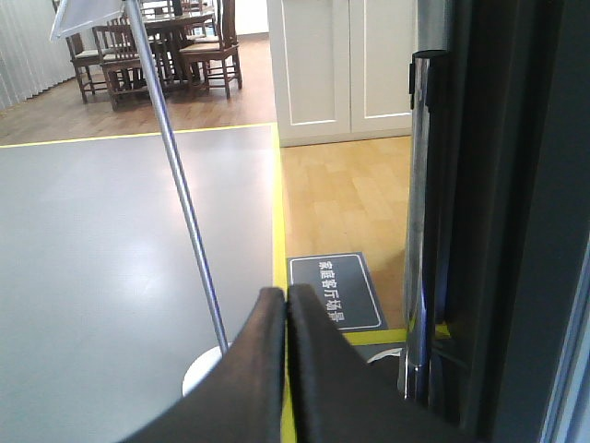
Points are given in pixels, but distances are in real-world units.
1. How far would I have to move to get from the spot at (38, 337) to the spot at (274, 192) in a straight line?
Around 1.26 m
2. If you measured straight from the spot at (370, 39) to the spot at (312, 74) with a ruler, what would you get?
Around 0.40 m
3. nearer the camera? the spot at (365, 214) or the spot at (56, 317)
The spot at (56, 317)
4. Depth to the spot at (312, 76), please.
Around 2.88 m
